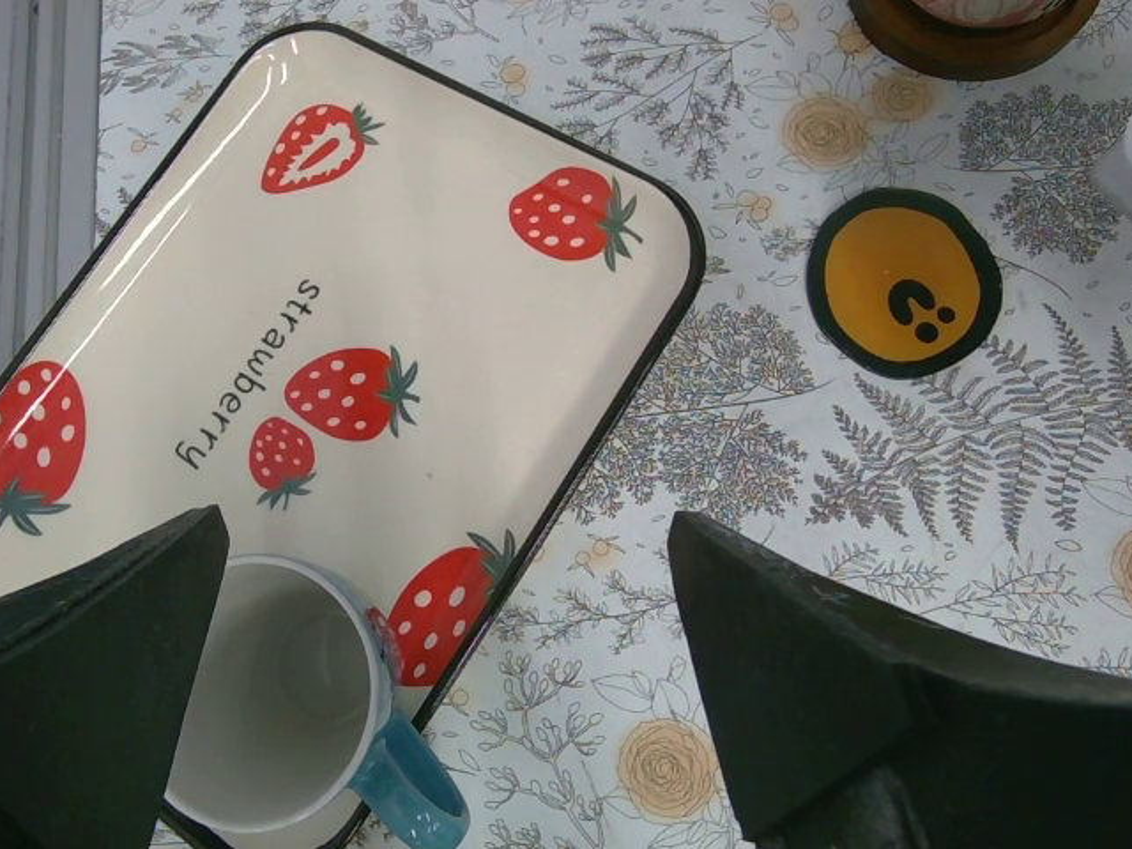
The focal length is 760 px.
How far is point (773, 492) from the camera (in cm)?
33.0
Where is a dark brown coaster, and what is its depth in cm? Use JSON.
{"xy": [948, 52], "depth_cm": 35.5}
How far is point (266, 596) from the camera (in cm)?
27.8
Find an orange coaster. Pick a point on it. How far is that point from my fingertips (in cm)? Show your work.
Where the fingertips would meet: at (443, 529), depth ~ 14.9 cm
Orange coaster: at (901, 273), depth ~ 34.4 cm
Forward = object depth - fingertip depth = 34.4 - 14.9 = 19.5 cm
Right of the fingertips ~ 20.6 cm
Down from the fingertips ~ -9.2 cm
Total distance = sqrt(forward**2 + right**2 + down**2) = sqrt(19.5**2 + 20.6**2 + (-9.2)**2) = 29.8 cm
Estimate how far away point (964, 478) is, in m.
0.32
